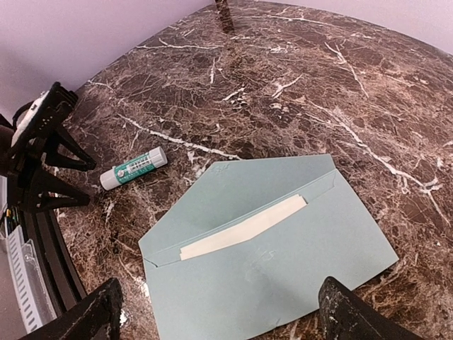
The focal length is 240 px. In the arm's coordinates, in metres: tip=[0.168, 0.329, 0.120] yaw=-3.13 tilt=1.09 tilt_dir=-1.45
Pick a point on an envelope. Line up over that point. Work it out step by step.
Envelope: pixel (243, 290)
Going straight down, the gripper lands at: (250, 308)
Offset right in the image: about -0.005 m
Offset up in the image: about 0.017 m
Image right, in the arm's axes = (cos(yaw), sin(yaw)) = (cos(-3.13), sin(-3.13)) = (-1.000, -0.012)
Image up, in the arm's axes = (-sin(yaw), cos(yaw)) = (0.012, -1.000)
Move = offset right * image right + offset up * image up = -0.005 * (-1.000, -0.012) + 0.017 * (0.012, -1.000) = (0.005, -0.017) m
Goal = tip + move = (0.168, 0.329) + (0.005, -0.017) = (0.173, 0.312) m
Length of the move = sqrt(0.005^2 + (-0.017)^2) = 0.018 m
Already lined up (within 0.02 m)? 0.018 < 0.02, so yes
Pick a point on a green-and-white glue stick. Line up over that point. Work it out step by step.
Green-and-white glue stick: pixel (153, 159)
Going straight down, the gripper lands at: (250, 308)
Offset right in the image: about -0.103 m
Offset up in the image: about 0.165 m
Image right, in the arm's axes = (cos(yaw), sin(yaw)) = (cos(-3.13), sin(-3.13)) = (-1.000, -0.012)
Image up, in the arm's axes = (-sin(yaw), cos(yaw)) = (0.012, -1.000)
Move = offset right * image right + offset up * image up = -0.103 * (-1.000, -0.012) + 0.165 * (0.012, -1.000) = (0.105, -0.164) m
Goal = tip + move = (0.168, 0.329) + (0.105, -0.164) = (0.273, 0.165) m
Length of the move = sqrt(0.105^2 + (-0.164)^2) = 0.195 m
Already lined up (within 0.02 m)? 0.195 >= 0.02, so no
